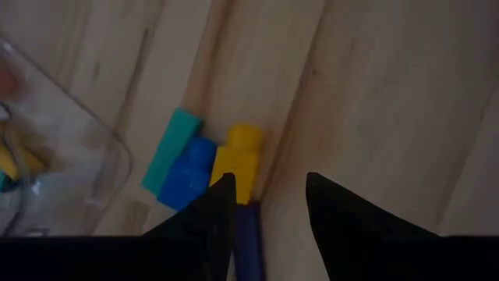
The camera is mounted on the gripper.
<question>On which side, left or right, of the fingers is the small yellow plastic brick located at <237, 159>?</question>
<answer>left</answer>
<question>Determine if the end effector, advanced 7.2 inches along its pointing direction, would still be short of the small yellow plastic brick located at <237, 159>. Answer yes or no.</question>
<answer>no</answer>
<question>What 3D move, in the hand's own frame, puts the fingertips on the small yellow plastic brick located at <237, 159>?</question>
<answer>left: 0.8 inches / down: 0.8 inches / forward: 3.0 inches</answer>
